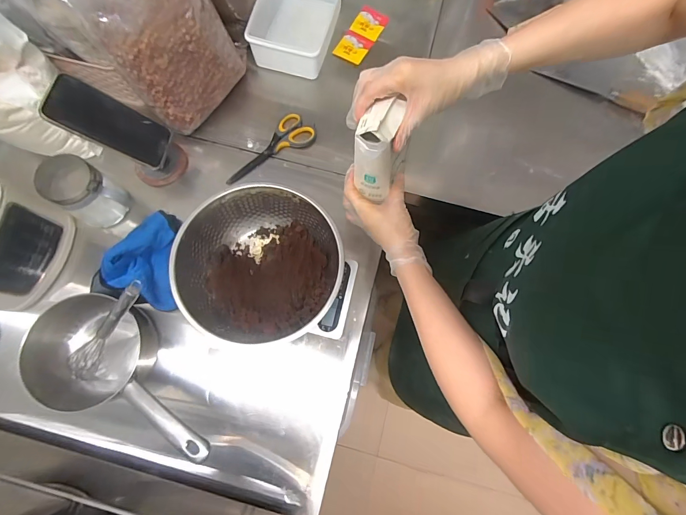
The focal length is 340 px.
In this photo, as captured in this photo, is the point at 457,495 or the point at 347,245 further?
the point at 457,495

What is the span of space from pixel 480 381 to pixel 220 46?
66.2 centimetres

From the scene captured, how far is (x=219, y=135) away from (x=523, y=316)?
0.65m

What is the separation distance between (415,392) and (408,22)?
3.007ft

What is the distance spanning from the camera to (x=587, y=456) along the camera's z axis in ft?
0.74

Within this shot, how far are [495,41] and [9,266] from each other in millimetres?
706

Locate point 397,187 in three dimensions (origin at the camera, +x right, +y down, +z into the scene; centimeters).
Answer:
(7.9, -10.1, 49.3)

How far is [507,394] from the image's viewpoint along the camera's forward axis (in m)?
0.31

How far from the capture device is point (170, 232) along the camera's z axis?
0.58 m

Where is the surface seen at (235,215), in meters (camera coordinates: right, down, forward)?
(-0.172, -0.068, 0.555)

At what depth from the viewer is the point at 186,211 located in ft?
2.34

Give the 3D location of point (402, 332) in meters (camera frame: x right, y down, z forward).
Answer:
(0.131, 0.165, 0.758)

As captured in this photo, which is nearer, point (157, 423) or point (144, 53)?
point (157, 423)

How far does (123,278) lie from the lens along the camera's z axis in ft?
1.76

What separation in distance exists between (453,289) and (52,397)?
58.9cm

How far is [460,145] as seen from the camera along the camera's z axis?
0.72m

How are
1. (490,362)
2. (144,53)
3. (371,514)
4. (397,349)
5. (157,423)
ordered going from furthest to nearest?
(371,514) > (397,349) > (144,53) > (157,423) > (490,362)

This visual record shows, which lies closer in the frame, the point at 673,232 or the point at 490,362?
the point at 673,232

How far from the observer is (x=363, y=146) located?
0.41 metres

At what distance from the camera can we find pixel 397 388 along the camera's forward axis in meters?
0.75

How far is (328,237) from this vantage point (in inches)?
20.96

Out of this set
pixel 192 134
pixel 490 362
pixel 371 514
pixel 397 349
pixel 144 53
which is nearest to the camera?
pixel 490 362

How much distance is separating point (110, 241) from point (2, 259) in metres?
0.18
